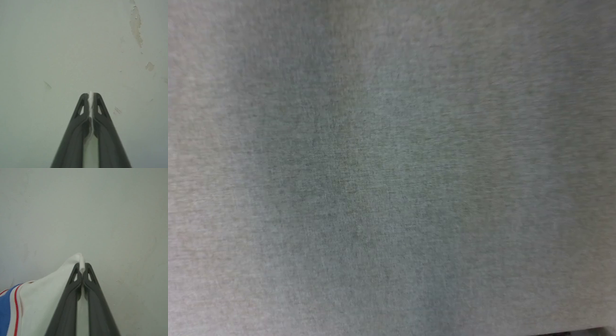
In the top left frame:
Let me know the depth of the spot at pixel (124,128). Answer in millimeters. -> 229 millimeters
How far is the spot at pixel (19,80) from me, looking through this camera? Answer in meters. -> 0.203 meters
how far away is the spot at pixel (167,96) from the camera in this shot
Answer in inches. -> 9.2 inches
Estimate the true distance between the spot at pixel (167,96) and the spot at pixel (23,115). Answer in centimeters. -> 23.9 centimeters
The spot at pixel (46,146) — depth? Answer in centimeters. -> 21.7 centimeters
